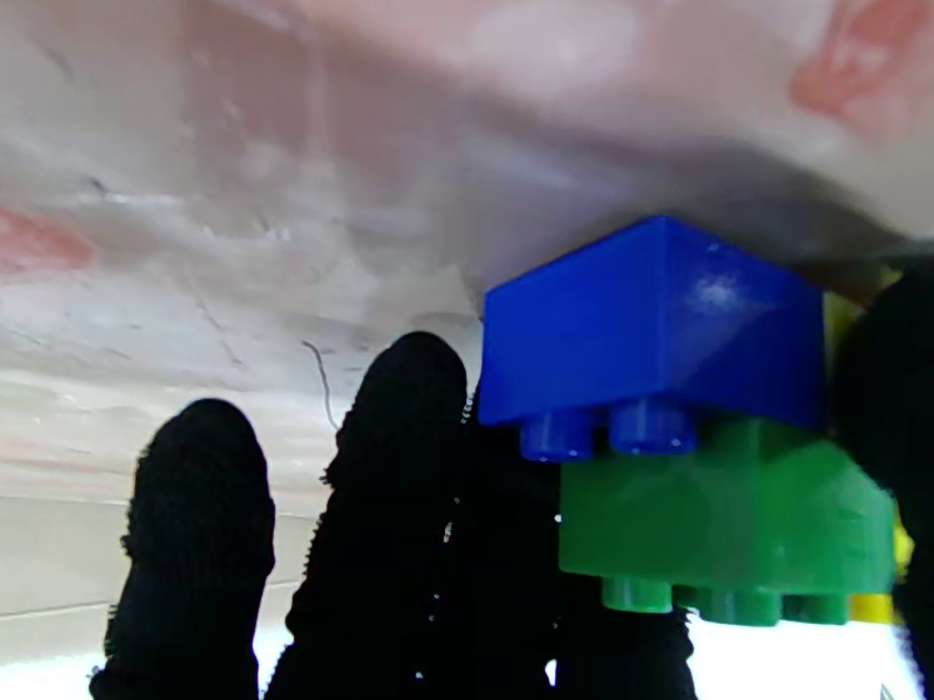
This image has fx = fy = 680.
Ranking the objects by how close they appear to the image's bottom edge, closest first, does the green brick located at (747, 521) rank above the blue brick located at (653, 334)? Answer in JSON.
=> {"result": "yes"}
If the camera pans right, does the blue brick located at (653, 334) leave the frame later or earlier than whatever is at the centre right now? Answer in JSON.
=> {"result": "later"}
